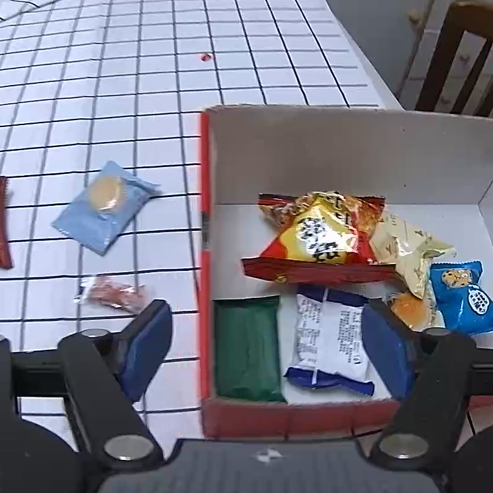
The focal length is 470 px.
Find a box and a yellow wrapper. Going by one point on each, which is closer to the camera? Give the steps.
Box: pixel (472, 179), depth: about 42.0 cm
Yellow wrapper: pixel (402, 244), depth: about 34.7 cm
Comparison: 34.7 < 42.0
Closer: yellow wrapper
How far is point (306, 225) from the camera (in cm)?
33.9
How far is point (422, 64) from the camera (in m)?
1.004
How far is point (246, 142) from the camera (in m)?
0.365
